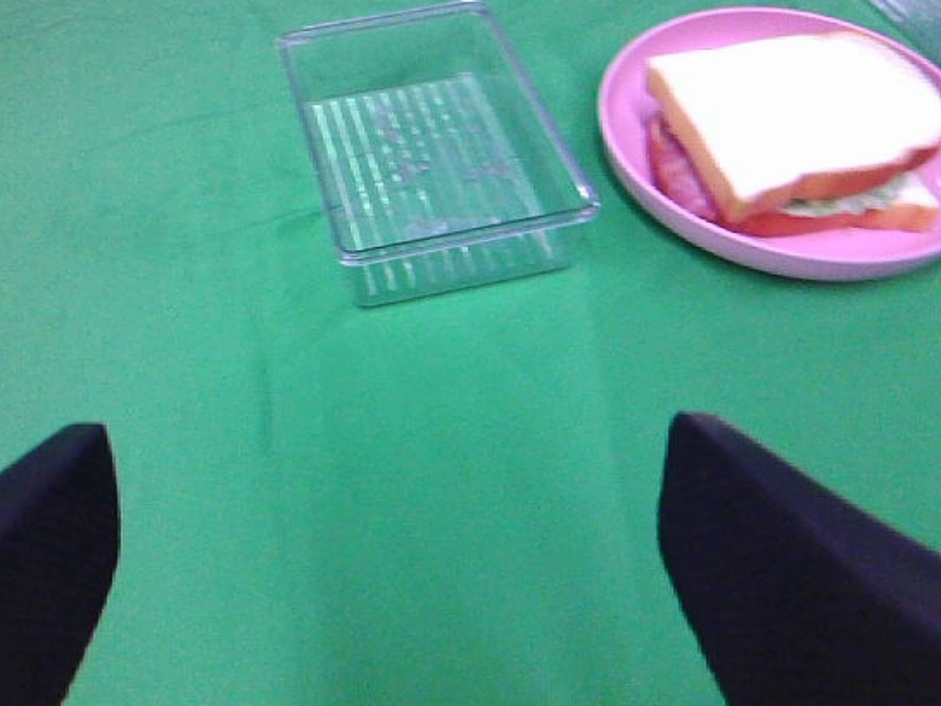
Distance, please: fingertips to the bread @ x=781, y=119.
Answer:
40.3 cm
